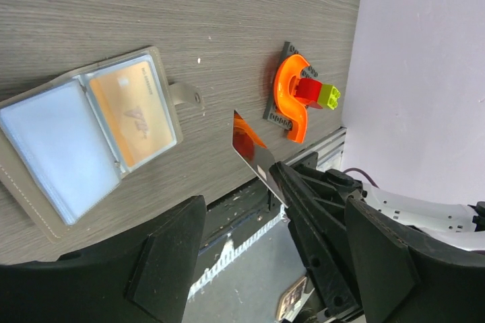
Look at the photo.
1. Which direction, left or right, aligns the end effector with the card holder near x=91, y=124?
Confirmed: left.
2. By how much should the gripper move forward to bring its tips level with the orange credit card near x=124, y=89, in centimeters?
Close to 12.6 centimeters.
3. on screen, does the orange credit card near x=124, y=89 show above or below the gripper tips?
In the photo, the orange credit card near x=124, y=89 is above the gripper tips.
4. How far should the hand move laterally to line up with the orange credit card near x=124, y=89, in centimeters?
I'd say 12.8 centimeters to the left.
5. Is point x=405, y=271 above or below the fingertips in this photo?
Point x=405, y=271 appears below the fingertips in the photo.
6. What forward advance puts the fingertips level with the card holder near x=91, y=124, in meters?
It's 0.089 meters.
